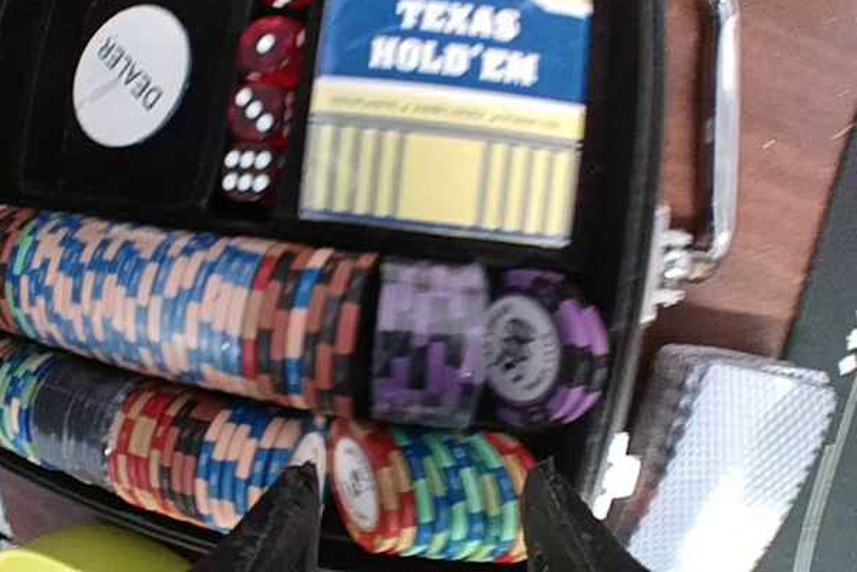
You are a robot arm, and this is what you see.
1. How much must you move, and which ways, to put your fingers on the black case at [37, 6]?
Left by 12.7 centimeters, up by 11.1 centimeters and forward by 6.8 centimeters
